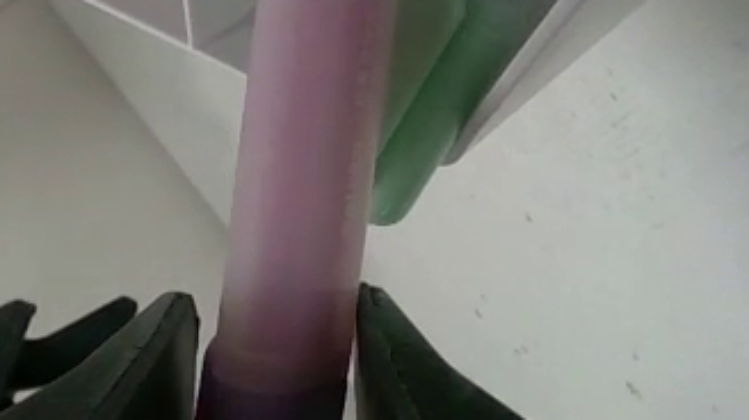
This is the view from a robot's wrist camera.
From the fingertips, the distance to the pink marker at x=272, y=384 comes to 0.9 inches.
